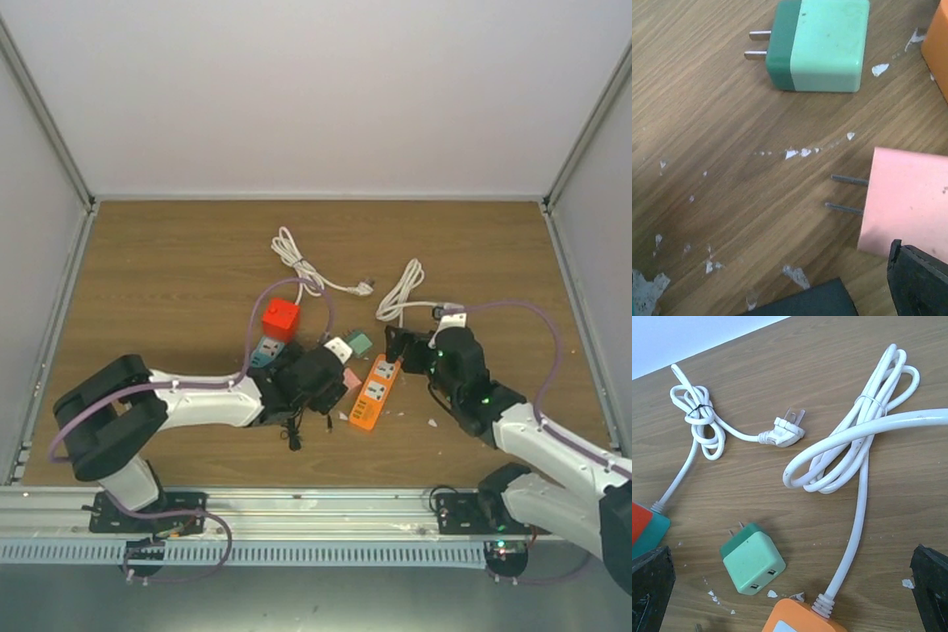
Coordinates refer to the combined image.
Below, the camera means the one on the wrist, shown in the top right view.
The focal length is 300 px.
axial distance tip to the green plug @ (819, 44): 7.3 centimetres
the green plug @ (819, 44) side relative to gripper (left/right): Right
